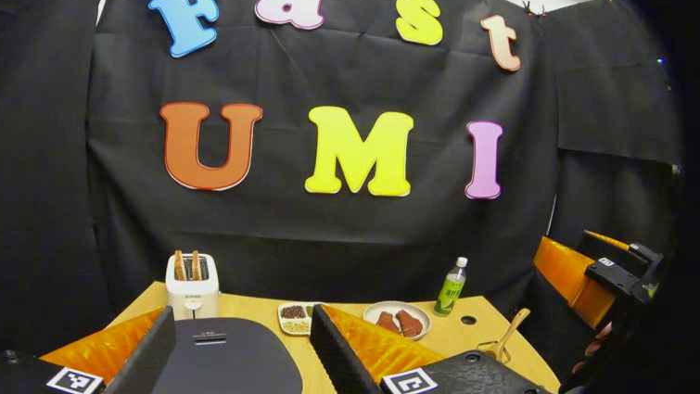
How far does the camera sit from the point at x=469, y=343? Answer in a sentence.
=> Along the camera's viewing axis, the point at x=469, y=343 is 65.5 cm out.
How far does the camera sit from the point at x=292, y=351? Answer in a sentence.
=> Along the camera's viewing axis, the point at x=292, y=351 is 57.7 cm out.
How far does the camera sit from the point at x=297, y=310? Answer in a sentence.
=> Along the camera's viewing axis, the point at x=297, y=310 is 75.1 cm out.
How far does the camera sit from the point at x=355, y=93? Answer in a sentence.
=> Along the camera's viewing axis, the point at x=355, y=93 is 85.4 cm out.
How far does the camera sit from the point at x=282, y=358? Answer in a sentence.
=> Along the camera's viewing axis, the point at x=282, y=358 is 34.4 cm out.
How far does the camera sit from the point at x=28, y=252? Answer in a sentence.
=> Along the camera's viewing axis, the point at x=28, y=252 is 42.0 cm out.
